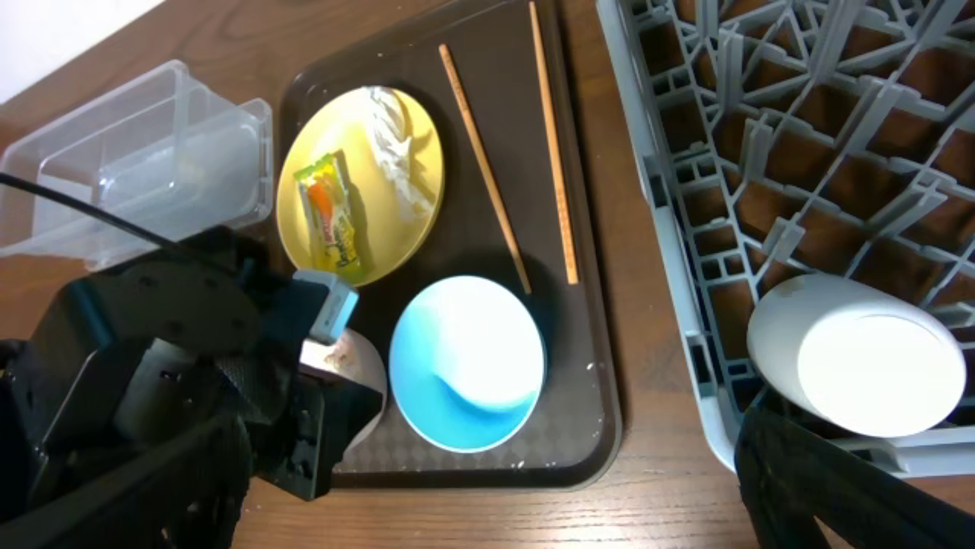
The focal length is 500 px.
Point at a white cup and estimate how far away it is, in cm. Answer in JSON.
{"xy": [855, 353], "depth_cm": 20.1}
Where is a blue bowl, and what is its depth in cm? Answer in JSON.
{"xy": [465, 349], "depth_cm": 38.4}
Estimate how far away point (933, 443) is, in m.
0.211
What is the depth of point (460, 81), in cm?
42.7
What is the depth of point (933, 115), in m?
0.278
